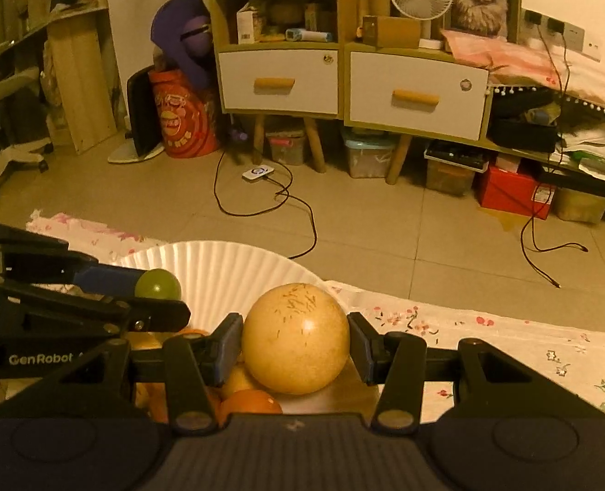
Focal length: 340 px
Q1. Depth to the spot at pixel <111, 326>, please. Tell me briefly.
A1. I'd say 11.9 cm.

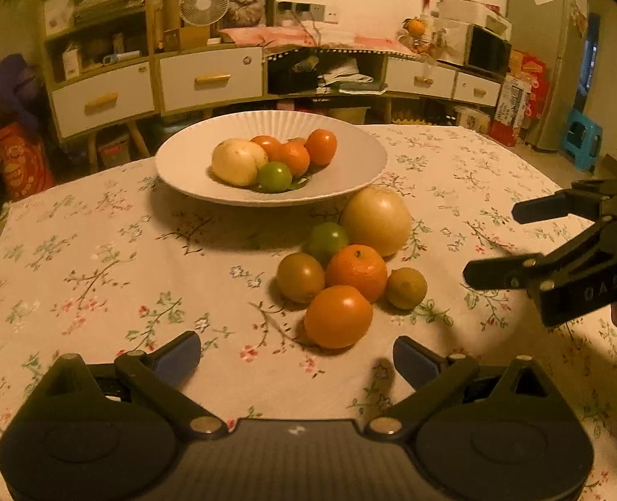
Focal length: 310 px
Q2. Depth to the spot at pixel <515, 245>, please. Tell me briefly.
A2. I'd say 23.7 cm.

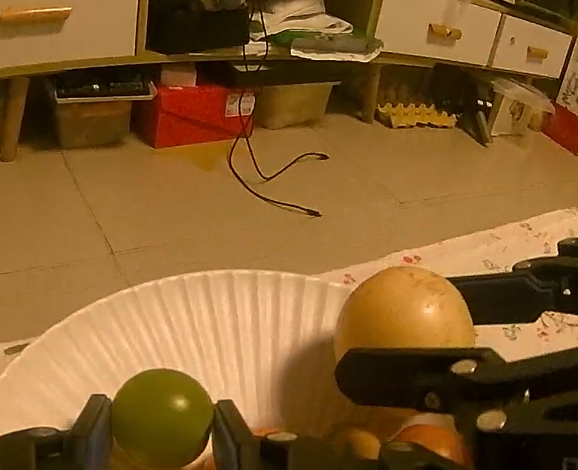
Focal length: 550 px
Q3. Depth to the spot at pixel <366, 183>, please. Tell me briefly.
A3. I'd say 111.7 cm.

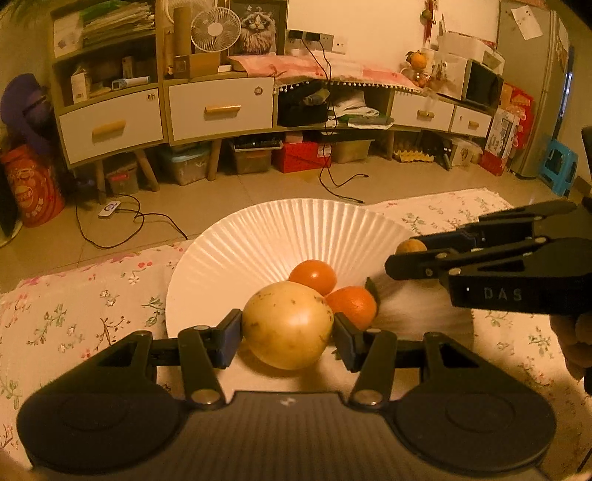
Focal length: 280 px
Q4. Depth to the spot at pixel <474, 126>, please. Tell me briefly.
A4. I'd say 125.3 cm.

